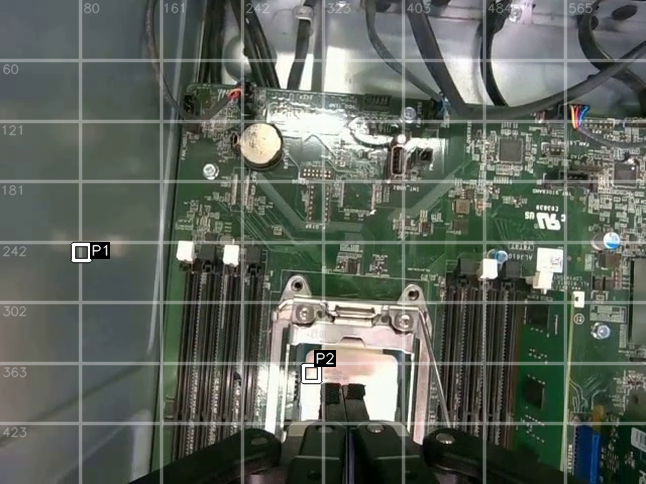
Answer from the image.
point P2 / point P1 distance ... 0.107 metres
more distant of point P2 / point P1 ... Point P2
